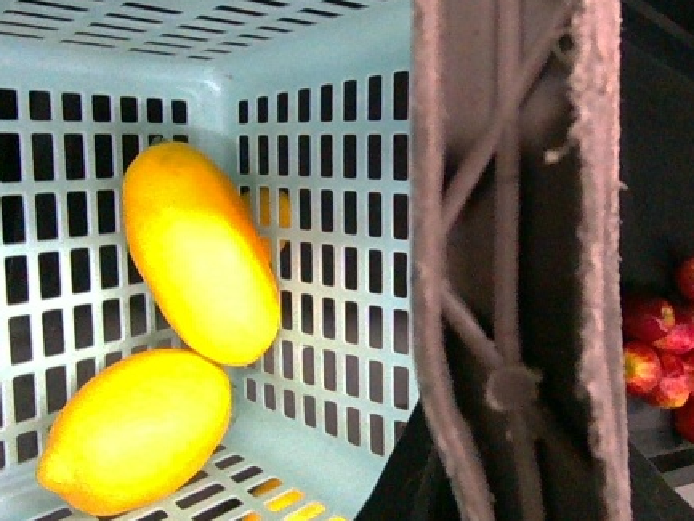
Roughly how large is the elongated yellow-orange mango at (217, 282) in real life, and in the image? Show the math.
Actual span ≈ 11.0 cm
Edges: (143, 151), (259, 354)
Span in pixels = √((259 − 143)² + (354 − 151)²) = 234 px
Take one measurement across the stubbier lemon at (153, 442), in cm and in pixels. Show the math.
Actual span ≈ 6.3 cm
Edges: (81, 388), (195, 474)
Span in pixels = √((195 − 81)² + (474 − 388)²) = 143 px
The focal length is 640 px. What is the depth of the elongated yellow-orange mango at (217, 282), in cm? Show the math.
Depth = focal length × actual span / span in pixels = 640 × 11.0 / 234 = 30.1 cm
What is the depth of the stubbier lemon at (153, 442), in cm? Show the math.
Depth = focal length × actual span / span in pixels = 640 × 6.3 / 143 = 28.2 cm
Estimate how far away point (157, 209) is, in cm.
28.3
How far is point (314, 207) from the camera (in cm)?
30.4
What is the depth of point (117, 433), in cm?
26.7
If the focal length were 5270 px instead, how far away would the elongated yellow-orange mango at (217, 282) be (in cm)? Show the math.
Depth = focal length × actual span / span in pixels = 5270 × 11.0 / 234 = 247.7 cm
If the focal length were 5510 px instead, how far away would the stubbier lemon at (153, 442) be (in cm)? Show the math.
Depth = focal length × actual span / span in pixels = 5510 × 6.3 / 143 = 242.7 cm
